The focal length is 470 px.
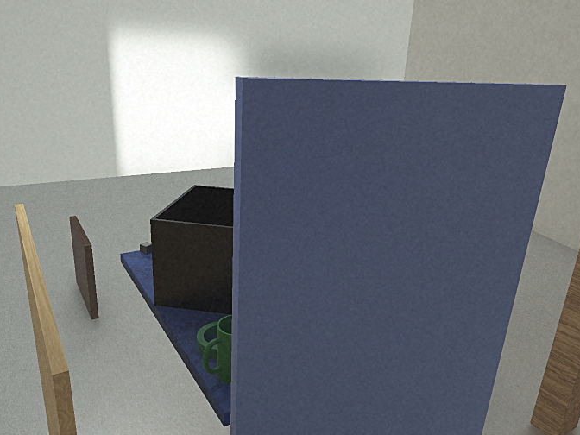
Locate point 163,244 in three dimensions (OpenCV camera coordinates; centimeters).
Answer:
(-28.9, 6.2, 107.4)

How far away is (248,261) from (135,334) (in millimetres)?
2148

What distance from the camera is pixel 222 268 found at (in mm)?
1073

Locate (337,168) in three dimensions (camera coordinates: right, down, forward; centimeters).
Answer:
(6.8, -7.1, 68.4)

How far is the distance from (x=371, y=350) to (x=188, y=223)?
0.479 metres

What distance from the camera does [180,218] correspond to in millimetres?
1232

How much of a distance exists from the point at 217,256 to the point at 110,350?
1.666m

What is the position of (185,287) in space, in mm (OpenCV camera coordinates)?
(-247, 165, 1104)

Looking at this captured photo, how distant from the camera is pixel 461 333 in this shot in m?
1.015

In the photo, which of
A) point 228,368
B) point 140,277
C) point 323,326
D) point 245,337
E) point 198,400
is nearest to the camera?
point 245,337

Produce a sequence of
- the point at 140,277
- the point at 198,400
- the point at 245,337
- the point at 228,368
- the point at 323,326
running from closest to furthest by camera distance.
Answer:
the point at 245,337, the point at 323,326, the point at 228,368, the point at 140,277, the point at 198,400

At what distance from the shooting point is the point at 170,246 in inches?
42.25

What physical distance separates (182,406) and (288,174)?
1.756 m

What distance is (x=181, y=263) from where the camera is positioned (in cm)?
108.4

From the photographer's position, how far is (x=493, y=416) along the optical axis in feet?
6.933

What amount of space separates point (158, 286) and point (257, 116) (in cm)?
65.7

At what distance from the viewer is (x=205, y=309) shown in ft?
3.660

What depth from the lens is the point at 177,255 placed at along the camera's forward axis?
1078 mm

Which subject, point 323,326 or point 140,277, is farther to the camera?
point 140,277

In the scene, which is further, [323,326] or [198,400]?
[198,400]

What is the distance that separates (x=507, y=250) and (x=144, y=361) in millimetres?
1917

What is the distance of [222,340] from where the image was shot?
0.857 metres

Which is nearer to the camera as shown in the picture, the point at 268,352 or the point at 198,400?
the point at 268,352
